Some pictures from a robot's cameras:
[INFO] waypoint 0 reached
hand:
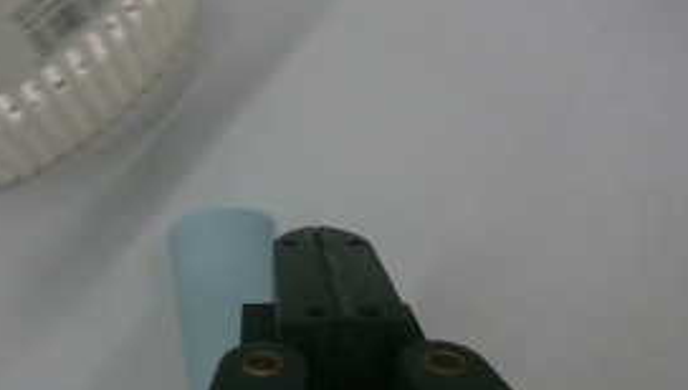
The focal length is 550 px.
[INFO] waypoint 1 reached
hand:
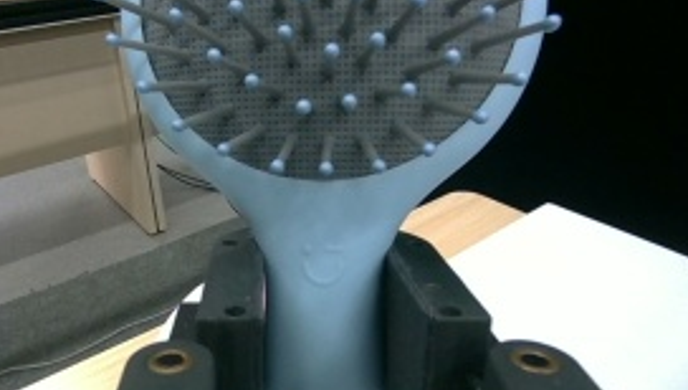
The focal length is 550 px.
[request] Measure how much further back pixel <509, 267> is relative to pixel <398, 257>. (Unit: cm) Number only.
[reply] 37.2
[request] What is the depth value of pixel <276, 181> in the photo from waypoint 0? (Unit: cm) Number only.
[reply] 18.5
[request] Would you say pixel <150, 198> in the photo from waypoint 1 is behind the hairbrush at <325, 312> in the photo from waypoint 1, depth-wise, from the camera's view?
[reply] Yep.
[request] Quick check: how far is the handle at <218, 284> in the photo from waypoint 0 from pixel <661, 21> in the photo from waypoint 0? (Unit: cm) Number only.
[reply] 18.1
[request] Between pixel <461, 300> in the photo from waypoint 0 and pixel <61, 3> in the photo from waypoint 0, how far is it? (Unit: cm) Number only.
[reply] 13.8
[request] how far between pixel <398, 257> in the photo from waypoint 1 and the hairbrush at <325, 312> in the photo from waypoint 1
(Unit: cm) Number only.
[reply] 1.6
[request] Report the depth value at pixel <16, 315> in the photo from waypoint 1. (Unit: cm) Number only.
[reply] 139.7
